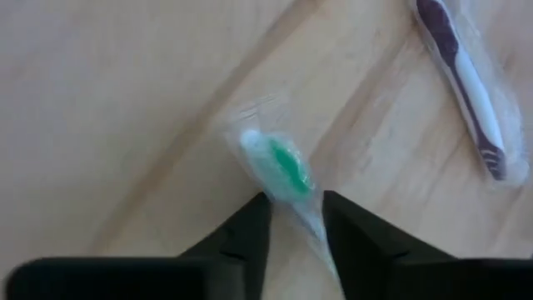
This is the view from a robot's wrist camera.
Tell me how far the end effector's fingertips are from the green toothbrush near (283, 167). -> Roughly 0.023 metres.
